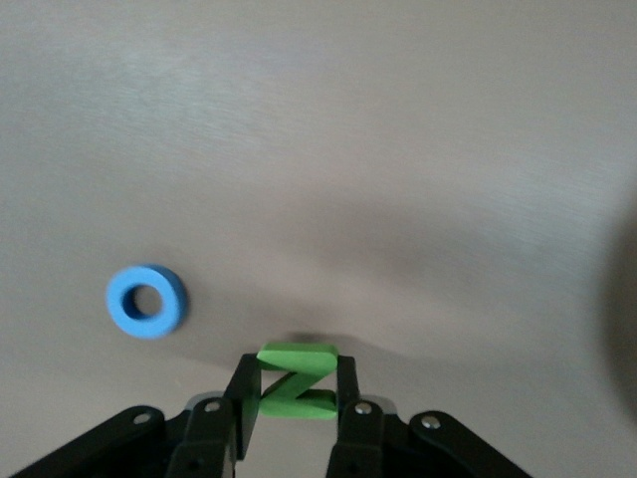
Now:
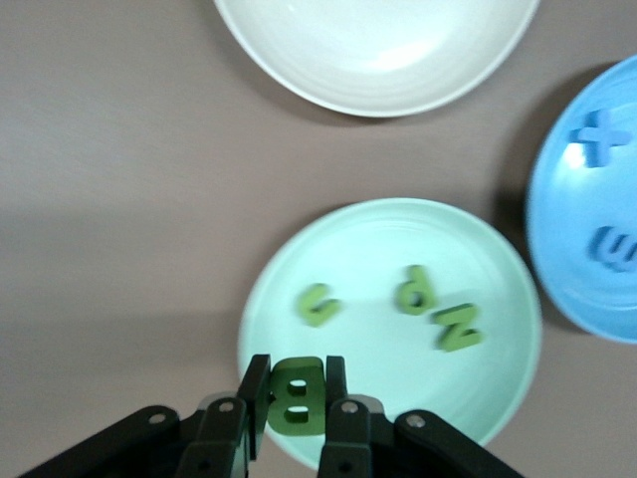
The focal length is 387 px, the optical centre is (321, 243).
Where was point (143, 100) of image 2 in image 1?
[476, 368]
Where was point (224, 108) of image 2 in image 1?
[570, 409]
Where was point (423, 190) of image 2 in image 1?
out of view
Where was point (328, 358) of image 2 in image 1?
on the gripper
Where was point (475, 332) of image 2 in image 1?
out of view
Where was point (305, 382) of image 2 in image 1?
moved
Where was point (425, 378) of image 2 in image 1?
out of view
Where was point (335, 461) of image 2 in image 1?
on the gripper
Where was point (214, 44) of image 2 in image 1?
[598, 334]
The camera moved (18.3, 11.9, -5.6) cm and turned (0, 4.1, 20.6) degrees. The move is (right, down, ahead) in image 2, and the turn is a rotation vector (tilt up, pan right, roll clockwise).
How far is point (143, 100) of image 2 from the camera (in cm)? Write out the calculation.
In image 1: (476, 368)
Lens distortion: small
With the camera's turn undone = (476, 368) rotated by (0, -4.1, -20.6) degrees = (478, 309)
Disparity in x = 478 - 143 = 335 px
Pixels from centre = 478 - 321 = 157 px
Depth = (focal length · move right - pixels from centre · move ahead) / disparity = (387 · 18.3 - 157 · (-5.6)) / 335 = (7082.1 - (-879.2)) / 335 = 7961.3 / 335 = 23.8 cm
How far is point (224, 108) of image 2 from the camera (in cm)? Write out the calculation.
In image 1: (570, 409)
Lens distortion: small
With the camera's turn undone = (570, 409) rotated by (0, -4.1, -20.6) degrees = (573, 312)
Disparity in x = 573 - 224 = 349 px
Pixels from centre = 573 - 321 = 252 px
Depth = (focal length · move right - pixels from centre · move ahead) / disparity = (387 · 18.3 - 252 · (-5.6)) / 349 = (7082.1 - (-1411.2)) / 349 = 8493.3 / 349 = 24.3 cm
